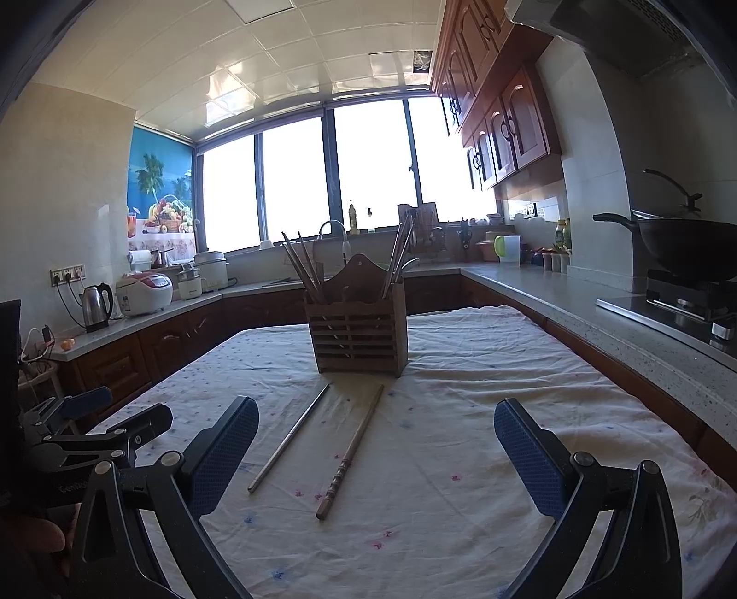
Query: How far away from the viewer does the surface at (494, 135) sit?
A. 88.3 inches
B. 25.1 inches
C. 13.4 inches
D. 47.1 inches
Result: D. 47.1 inches
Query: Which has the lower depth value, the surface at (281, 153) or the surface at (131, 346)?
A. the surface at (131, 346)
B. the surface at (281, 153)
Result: A. the surface at (131, 346)
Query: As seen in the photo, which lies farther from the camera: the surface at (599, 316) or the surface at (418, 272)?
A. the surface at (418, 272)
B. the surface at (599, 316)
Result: A. the surface at (418, 272)
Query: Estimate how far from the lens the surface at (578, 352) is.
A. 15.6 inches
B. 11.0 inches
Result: A. 15.6 inches
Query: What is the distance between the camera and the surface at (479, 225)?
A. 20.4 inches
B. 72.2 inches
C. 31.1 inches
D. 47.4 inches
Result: B. 72.2 inches
